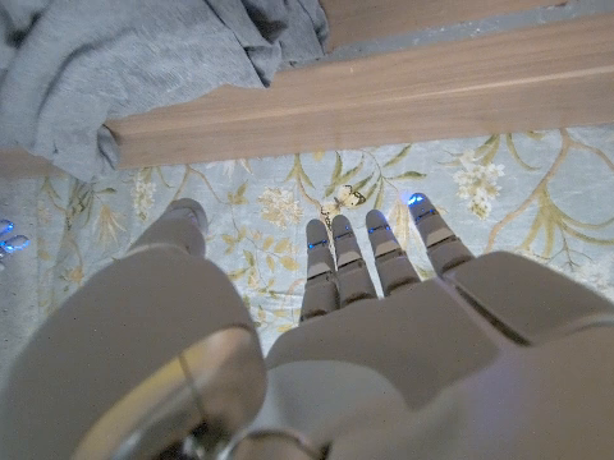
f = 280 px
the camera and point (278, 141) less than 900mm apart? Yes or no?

yes

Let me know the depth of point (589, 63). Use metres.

0.244m

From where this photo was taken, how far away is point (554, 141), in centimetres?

40.3cm

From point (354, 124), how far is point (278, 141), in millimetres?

134mm

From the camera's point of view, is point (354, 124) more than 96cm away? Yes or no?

no

